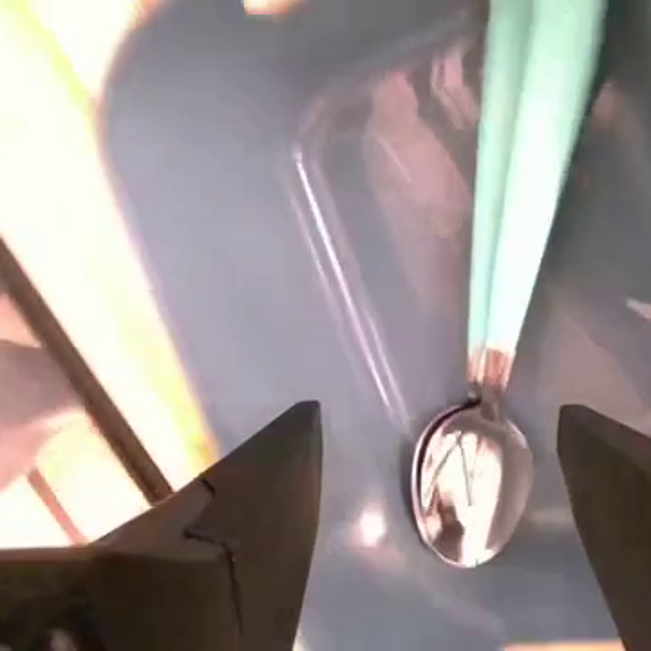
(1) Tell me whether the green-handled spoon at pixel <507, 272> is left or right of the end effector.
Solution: Right
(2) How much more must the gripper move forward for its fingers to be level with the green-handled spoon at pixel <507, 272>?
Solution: About 7.3 cm
